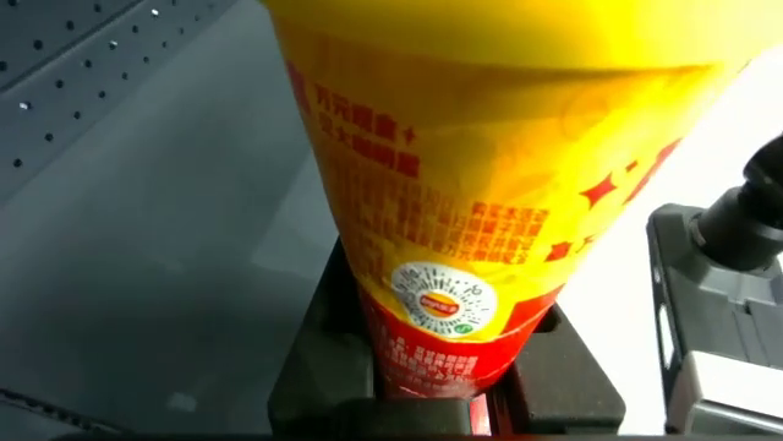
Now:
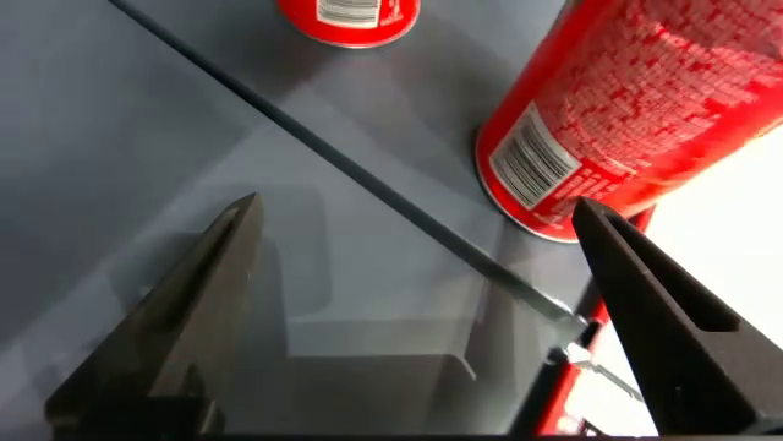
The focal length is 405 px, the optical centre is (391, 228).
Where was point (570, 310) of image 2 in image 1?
out of view
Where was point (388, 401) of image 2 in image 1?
out of view
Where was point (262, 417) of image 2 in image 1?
out of view
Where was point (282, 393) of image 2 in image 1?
out of view
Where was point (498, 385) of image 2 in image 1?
out of view
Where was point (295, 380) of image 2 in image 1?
out of view
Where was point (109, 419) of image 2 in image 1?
on the gripper
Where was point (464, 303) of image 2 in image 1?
out of view
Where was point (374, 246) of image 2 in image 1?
out of view
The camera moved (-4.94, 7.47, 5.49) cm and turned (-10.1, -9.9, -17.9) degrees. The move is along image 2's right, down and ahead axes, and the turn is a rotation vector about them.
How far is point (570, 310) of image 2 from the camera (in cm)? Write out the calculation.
Same point in image 1: out of view, so can't triangulate
Depth by eye ≈ 14.3 cm
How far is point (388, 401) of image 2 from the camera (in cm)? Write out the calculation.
Same point in image 1: out of view, so can't triangulate
Depth by eye ≈ 12.4 cm
